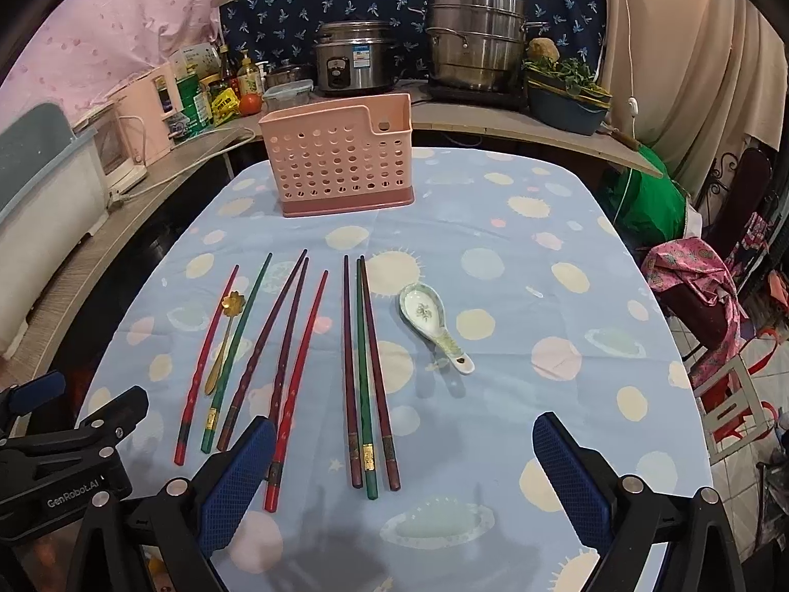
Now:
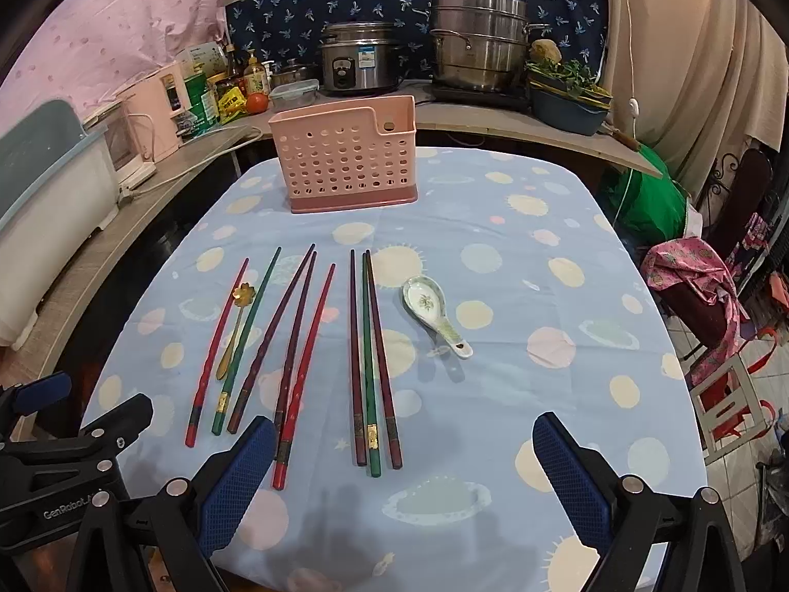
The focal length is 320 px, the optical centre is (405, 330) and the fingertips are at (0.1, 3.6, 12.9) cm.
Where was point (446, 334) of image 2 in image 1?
[446, 347]
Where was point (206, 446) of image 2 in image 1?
[196, 464]
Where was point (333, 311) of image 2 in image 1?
[326, 322]
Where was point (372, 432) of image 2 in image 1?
[368, 452]
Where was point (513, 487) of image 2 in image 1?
[519, 508]
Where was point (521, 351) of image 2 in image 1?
[525, 363]
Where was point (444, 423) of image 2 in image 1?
[445, 442]
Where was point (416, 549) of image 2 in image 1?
[417, 571]
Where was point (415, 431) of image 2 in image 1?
[413, 450]
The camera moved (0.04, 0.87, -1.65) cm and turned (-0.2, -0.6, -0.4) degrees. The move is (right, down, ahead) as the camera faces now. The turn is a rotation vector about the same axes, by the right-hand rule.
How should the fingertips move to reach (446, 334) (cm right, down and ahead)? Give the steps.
In image 1: (446, 347)
Lens distortion: small
Corrected for the turn = (446, 347) rotated by (0.2, 0.6, 0.4) degrees = (449, 346)
Disparity in y = 346 − 334 = 12 px
Pixels from centre = 346 − 330 = 16 px
Depth = (focal length × move down − pixels from centre × move ahead) / disparity = (320 × 0.87 − 16 × (-1.65)) / 12 = (278.4 − (-26.4)) / 12 = 304.8 / 12 = 25.4 cm
Right of the camera = (x − centre x) × depth / focal length = (446 − 405) × 25.4 / 320 = 3.3 cm
Down from the camera = (y − centre y) × depth / focal length = (334 − 330) × 25.4 / 320 = 0.3 cm
From the fingertips = (right, down, depth) − fingertips = (3.3, 0.3, 25.4) − (0.1, 3.6, 12.9) = (3.2, -3.3, 12.5) cm
Would closing now pinch that exact spot? no
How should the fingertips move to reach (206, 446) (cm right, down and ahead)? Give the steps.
In image 1: (196, 464)
Lens distortion: too large to triangulate
Estimated depth ≈ 22.3 cm
Right of the camera ≈ -17.2 cm
Down from the camera ≈ 10.0 cm
From the fingertips = (right, down, depth) − fingertips = (-17.2, 10.0, 22.3) − (0.1, 3.6, 12.9) = (-17.3, 6.4, 9.4) cm
Would closing now pinch that exact spot? no
